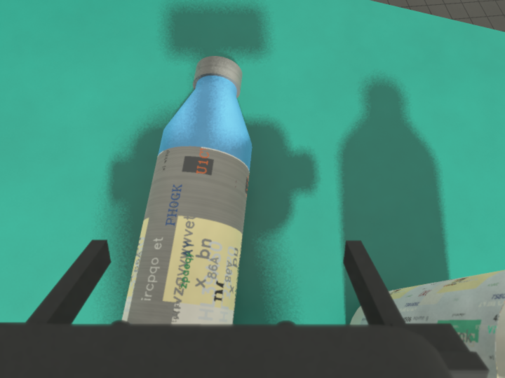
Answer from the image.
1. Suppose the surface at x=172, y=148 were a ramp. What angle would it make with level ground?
38 degrees
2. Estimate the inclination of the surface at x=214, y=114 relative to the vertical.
67 degrees
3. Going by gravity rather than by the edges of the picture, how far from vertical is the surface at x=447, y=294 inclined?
0 degrees
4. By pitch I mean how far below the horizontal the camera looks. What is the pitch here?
68 degrees
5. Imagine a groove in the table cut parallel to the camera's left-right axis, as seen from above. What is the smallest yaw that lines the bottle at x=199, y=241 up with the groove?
84 degrees
